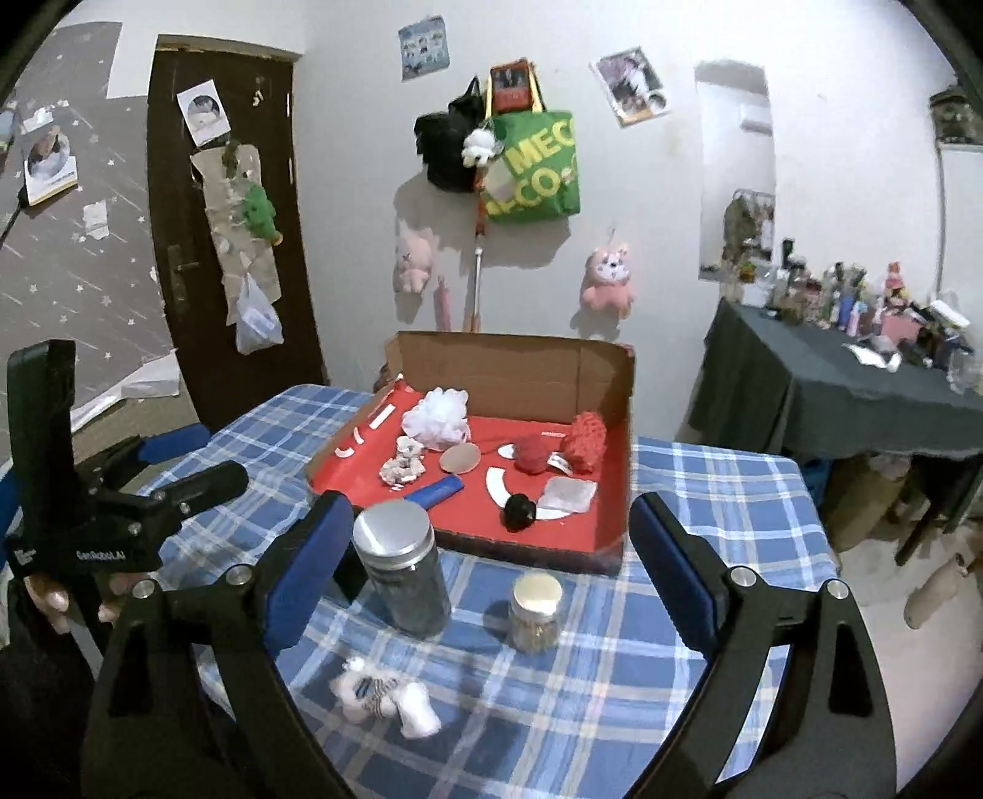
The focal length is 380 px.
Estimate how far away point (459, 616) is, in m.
0.301
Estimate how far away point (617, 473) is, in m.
0.430
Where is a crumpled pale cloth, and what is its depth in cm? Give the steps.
Location: (403, 466)
Edges: (393, 487), (418, 442)
Size in the image = √((418 - 393)² + (487 - 442)²) = 51 px
Actual size ≈ 6.8 cm
Distance = focal length × actual size / size in the image = 380 × 6.8 / 51 = 50.7 cm
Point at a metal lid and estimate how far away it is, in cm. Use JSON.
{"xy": [393, 530], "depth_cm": 24.4}
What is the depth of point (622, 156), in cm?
107.2
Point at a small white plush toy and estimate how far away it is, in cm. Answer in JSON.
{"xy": [384, 692], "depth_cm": 22.0}
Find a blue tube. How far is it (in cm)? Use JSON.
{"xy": [438, 492], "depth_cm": 42.8}
